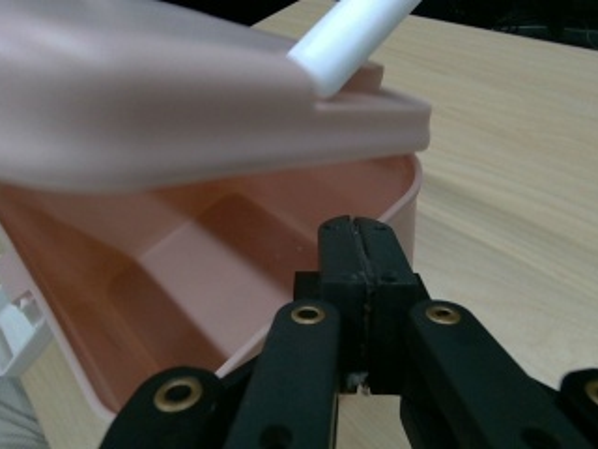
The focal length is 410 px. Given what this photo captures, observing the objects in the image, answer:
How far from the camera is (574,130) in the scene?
0.351 metres

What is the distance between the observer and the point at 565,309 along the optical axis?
0.247m

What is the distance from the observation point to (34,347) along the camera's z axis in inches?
6.96

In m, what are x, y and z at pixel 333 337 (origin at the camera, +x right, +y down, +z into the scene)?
(0.006, 0.018, 0.064)

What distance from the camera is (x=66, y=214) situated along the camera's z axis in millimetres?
289

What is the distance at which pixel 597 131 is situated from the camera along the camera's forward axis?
0.345m

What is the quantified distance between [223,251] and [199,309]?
0.175 ft

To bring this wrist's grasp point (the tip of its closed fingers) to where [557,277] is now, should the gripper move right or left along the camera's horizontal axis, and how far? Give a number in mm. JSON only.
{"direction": "right", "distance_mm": 159}

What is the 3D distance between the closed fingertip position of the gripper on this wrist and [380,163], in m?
0.102

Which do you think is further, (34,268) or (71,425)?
(71,425)

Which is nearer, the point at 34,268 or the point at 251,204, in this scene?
the point at 34,268

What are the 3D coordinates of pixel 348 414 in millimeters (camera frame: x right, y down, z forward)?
(29, 109, 232)

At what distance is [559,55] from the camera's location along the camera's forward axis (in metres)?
0.433

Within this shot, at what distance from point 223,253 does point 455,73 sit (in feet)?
1.063

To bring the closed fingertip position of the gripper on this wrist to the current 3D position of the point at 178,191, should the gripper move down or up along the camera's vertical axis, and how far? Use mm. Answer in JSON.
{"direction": "up", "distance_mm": 34}

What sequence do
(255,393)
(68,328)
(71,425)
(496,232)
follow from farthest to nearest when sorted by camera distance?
(496,232), (71,425), (68,328), (255,393)

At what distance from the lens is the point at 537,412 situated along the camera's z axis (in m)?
0.047

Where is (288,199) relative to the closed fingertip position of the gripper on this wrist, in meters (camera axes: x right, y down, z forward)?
(-0.022, -0.026, 0.209)

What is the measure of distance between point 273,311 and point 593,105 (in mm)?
352

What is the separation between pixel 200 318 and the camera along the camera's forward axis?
11.58 inches

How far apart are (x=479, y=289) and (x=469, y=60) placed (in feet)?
1.016

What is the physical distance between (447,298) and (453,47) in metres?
0.353

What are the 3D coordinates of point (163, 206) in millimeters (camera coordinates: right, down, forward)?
(-111, -15, 340)

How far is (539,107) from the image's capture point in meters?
0.381

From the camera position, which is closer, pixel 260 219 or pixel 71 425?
pixel 71 425

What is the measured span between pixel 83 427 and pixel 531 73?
50.6 centimetres

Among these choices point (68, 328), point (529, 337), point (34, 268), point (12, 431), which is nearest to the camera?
point (68, 328)
